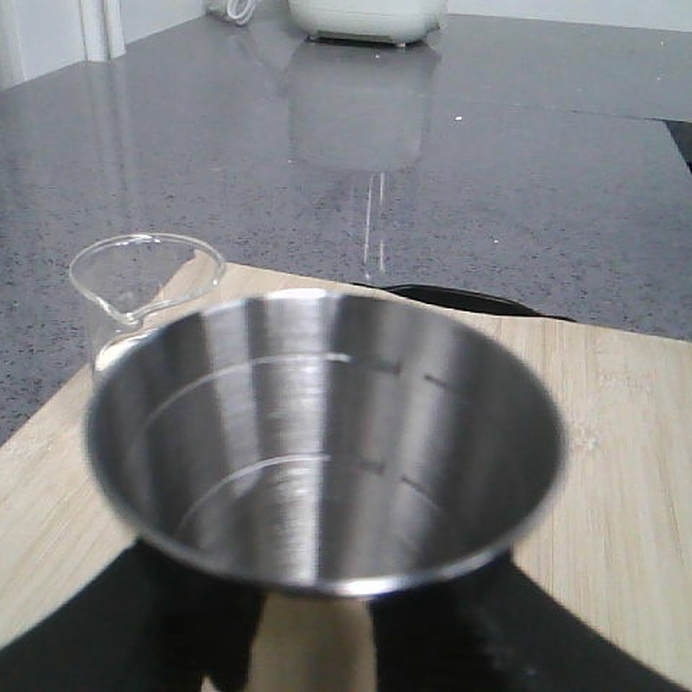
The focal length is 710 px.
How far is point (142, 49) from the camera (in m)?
0.889
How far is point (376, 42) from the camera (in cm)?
98.2
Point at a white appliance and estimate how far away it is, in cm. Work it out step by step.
Pixel: (392, 28)
Endpoints: (297, 23), (441, 23)
Size in pixels = 441 - 297 = 144 px
Real size ≈ 19.3 cm
Depth = focal length × real size / size in pixels = 710 × 19.3 / 144 = 95.2 cm
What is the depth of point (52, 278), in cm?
38.6
